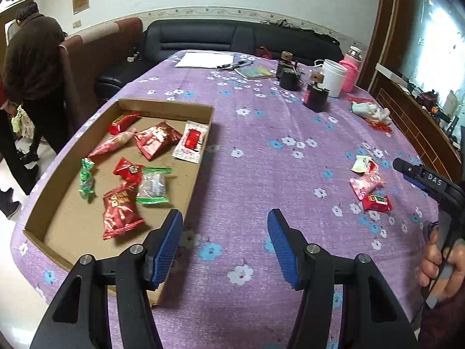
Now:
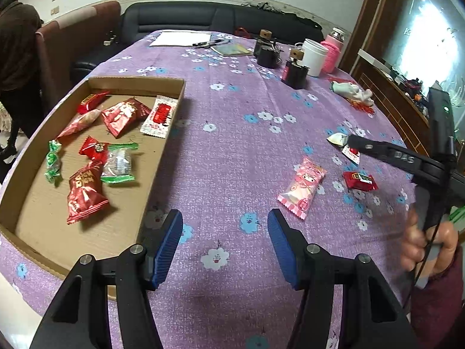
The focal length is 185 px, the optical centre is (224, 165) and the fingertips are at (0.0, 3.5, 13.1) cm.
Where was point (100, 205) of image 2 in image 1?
[136, 224]
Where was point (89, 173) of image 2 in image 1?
[124, 194]
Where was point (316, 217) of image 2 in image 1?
[333, 238]
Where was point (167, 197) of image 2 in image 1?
[198, 219]
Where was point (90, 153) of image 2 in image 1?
[124, 174]
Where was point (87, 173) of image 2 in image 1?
[122, 193]
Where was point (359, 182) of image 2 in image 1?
[375, 204]
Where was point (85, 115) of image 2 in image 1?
[118, 136]
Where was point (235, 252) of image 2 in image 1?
[258, 269]
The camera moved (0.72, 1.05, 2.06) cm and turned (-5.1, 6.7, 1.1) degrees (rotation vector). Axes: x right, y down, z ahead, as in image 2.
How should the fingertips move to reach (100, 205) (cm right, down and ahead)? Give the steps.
Match in image 1: (136, 224)
Lens distortion: too large to triangulate
Estimated depth ≈ 14.7 cm
Right of the camera ≈ -12.0 cm
Down from the camera ≈ 3.9 cm
From the fingertips = (right, down, depth) − fingertips = (-12.0, 3.9, 14.7) − (0.0, 3.5, 13.1) = (-12.0, 0.4, 1.6) cm
If I closed now, would that point be between the fingertips? no
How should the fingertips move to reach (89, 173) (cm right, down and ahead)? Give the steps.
Match in image 1: (124, 194)
Lens distortion: too large to triangulate
Estimated depth ≈ 15.8 cm
Right of the camera ≈ -14.4 cm
Down from the camera ≈ 0.9 cm
From the fingertips = (right, down, depth) − fingertips = (-14.4, 0.9, 15.8) − (0.0, 3.5, 13.1) = (-14.4, -2.6, 2.7) cm
If I closed now, would that point be between the fingertips? no
